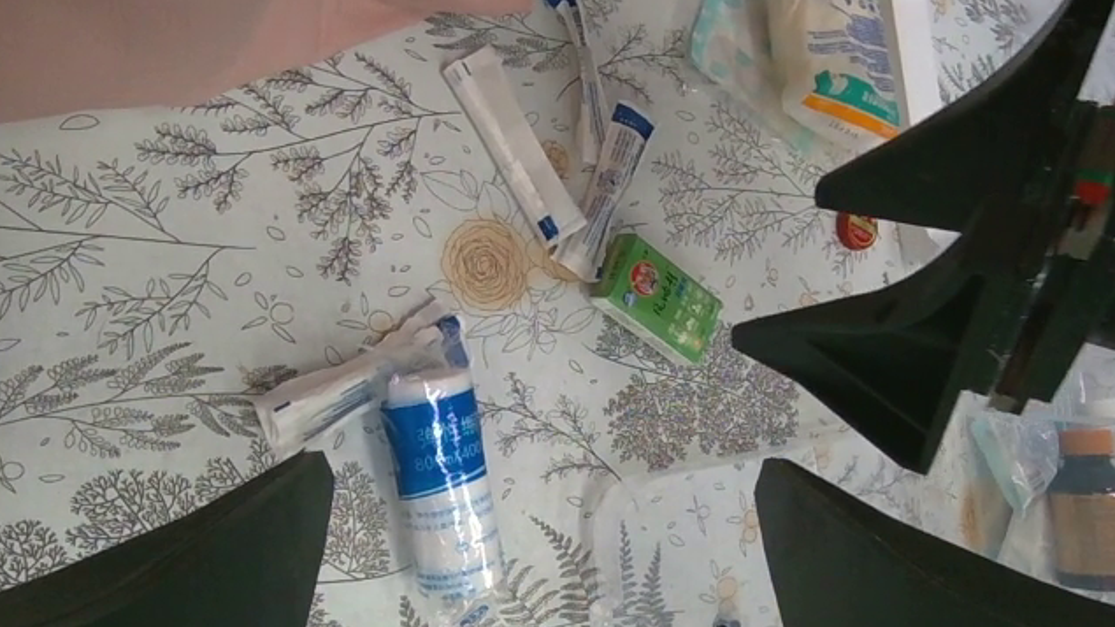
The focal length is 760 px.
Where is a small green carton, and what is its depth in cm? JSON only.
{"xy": [648, 294], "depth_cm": 33.1}
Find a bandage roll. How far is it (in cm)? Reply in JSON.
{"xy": [431, 417], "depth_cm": 26.6}
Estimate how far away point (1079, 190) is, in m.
0.17
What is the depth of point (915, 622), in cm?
8.5
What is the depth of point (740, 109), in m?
0.39
